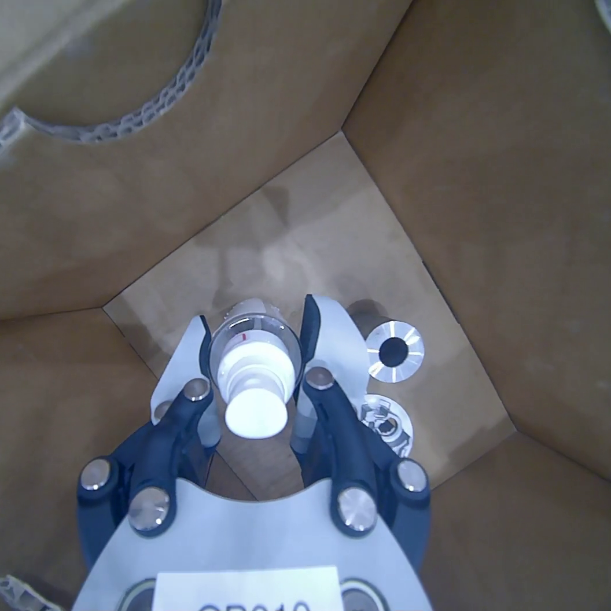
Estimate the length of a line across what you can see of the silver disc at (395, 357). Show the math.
Real span ≈ 3.7 cm
Endpoints: (392, 321), (398, 381)
Span in the image = sqrt((398 - 392)^2 + (381 - 321)^2) = 60 px
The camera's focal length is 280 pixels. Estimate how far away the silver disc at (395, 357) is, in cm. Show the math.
Distance = focal length * real span / span in the image = 280 * 3.7 / 60 = 17.3 cm
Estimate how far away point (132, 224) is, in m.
0.129
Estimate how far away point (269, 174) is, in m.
0.187
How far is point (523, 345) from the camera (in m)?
0.161
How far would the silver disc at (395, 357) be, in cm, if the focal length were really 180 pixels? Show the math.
Distance = focal length * real span / span in the image = 180 * 3.7 / 60 = 11.1 cm
